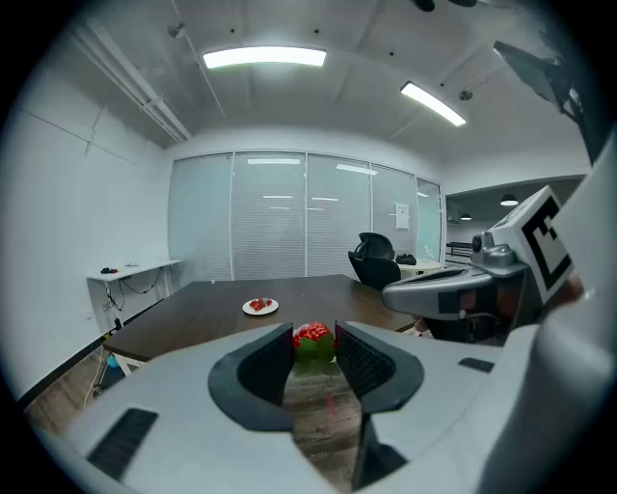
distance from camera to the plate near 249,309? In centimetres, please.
55.7 centimetres
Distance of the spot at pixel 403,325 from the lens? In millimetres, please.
443 millimetres
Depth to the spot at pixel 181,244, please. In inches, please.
70.5 inches
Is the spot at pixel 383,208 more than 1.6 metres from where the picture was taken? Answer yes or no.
yes
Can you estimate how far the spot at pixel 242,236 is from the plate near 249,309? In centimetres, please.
160.1 centimetres
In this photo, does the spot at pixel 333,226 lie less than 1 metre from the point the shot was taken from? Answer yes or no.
no
